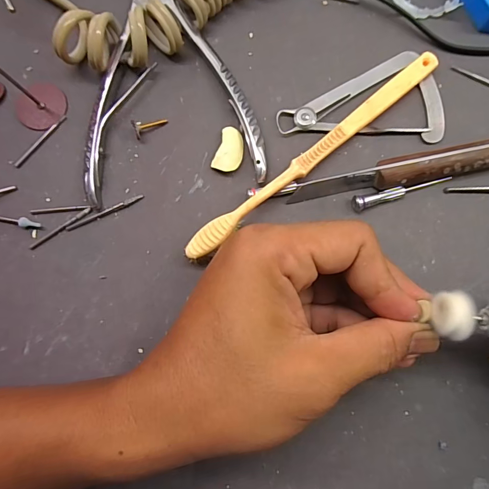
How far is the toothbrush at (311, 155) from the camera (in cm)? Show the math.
Opposite edges: (186, 257), (433, 53)
Actual span across the line of sight ≈ 18.6 cm
Apparent span = √((433 - 186)² + (257 - 53)²) = 320 px
Focal length ≈ 370 px
Depth = focal length × actual span / apparent span = 370 × 18.6 / 320 = 21.5 cm
